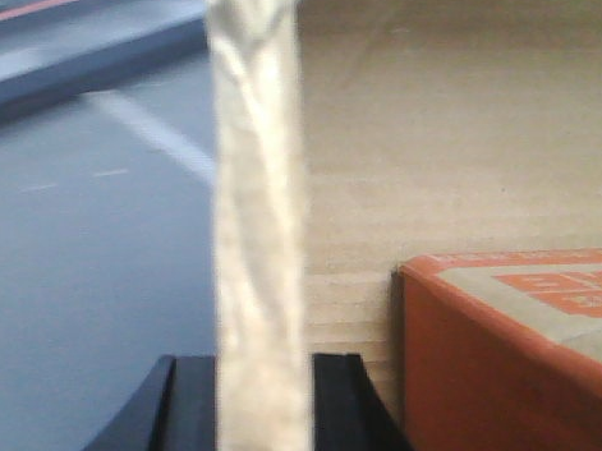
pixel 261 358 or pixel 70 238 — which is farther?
pixel 70 238

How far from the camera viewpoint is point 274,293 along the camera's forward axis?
0.074m

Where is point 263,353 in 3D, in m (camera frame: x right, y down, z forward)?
(-0.004, 0.015, 0.074)

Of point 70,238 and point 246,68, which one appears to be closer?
point 246,68

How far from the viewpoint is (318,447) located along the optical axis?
8.2 cm

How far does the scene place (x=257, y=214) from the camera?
74 millimetres

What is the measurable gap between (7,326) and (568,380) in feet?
1.809

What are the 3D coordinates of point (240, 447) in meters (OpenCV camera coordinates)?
(-0.007, 0.025, 0.072)

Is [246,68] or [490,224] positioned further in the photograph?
[490,224]

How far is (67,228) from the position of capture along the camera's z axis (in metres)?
0.695

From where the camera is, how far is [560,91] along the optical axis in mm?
255

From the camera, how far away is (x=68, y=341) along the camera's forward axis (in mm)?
569

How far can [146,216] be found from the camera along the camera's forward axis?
71.8cm

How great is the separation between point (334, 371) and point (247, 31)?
5.6cm

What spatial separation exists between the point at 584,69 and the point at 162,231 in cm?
52.1

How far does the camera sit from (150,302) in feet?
2.031

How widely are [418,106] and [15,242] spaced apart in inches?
22.10
